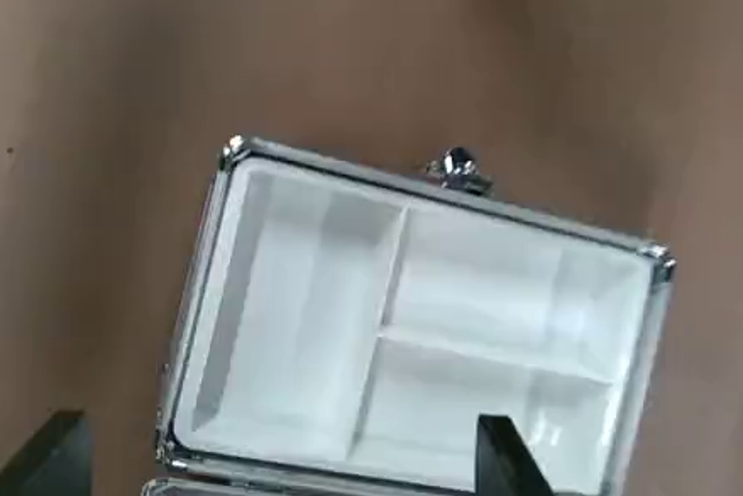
Prompt: Which way must you shift to be aligned with the lid at (369, 310): left or right?
Response: Right

Prompt: Going 100 millimetres along the direction the fingers point: short of the lid at (369, 310) still? Answer yes or no.
Response: Yes

